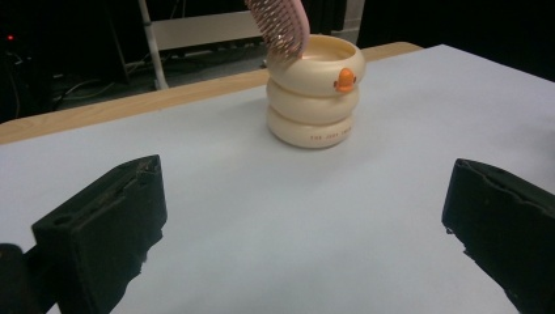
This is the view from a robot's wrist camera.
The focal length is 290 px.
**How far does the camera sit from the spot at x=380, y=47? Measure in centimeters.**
Its depth is about 64.6 centimeters.

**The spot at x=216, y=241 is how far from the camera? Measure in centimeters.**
Estimated at 22.7 centimeters.

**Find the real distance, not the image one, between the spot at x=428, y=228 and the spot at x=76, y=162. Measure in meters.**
Looks like 0.346 meters.

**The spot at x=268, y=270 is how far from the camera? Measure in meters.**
That's 0.210 meters.

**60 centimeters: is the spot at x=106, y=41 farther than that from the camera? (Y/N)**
Y

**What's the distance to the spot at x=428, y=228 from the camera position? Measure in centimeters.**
Roughly 24.3 centimeters.

